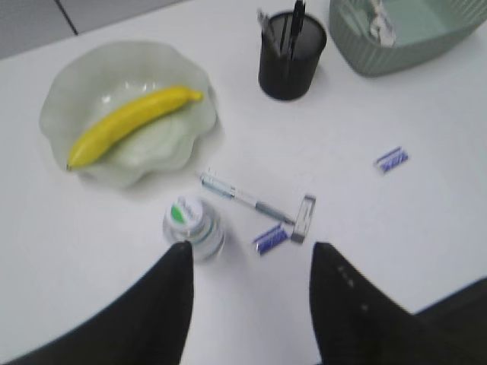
- aim check on the pen holder at (286, 71), tolerance 3.6 cm
- no
- Given the gripper's current pointing direction, how far ahead of the fingertips is the bottle at (192, 220), in cm?
- 17.2 cm
- What's the approach distance from the fingertips to the pen holder at (286, 71), in cm?
- 38.7 cm
- Am I, at my fingertips, closer than 26 cm to the grey pen at (210, 182)?
- no
- How much distance separates the camera from the banana at (139, 112), in cm?
- 48.9 cm
- Figure out whether the banana at (139, 112) lies left or right of the hand.
- left
- Camera view: the bottle at (192, 220) left or right of the gripper?
- left
